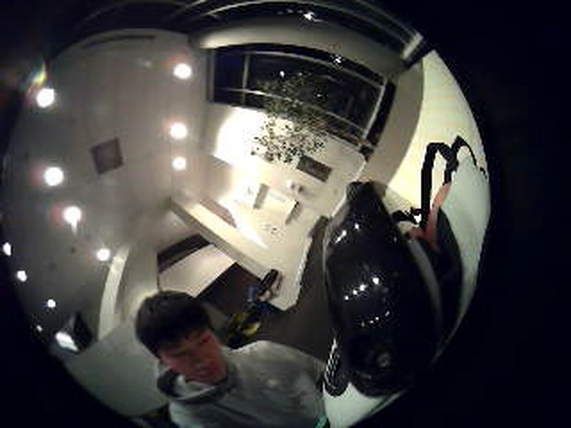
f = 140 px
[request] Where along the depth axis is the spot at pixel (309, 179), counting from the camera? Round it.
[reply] 278 cm
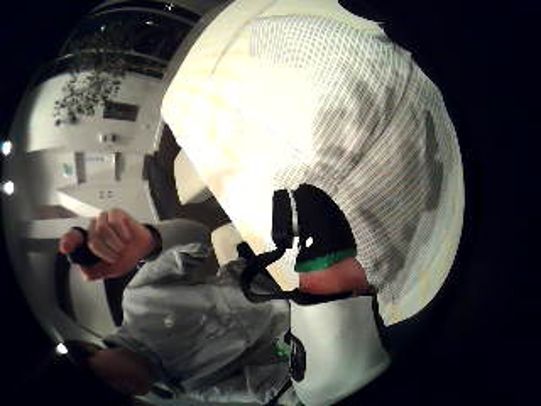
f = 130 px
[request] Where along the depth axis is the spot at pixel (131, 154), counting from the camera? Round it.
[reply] 237 cm
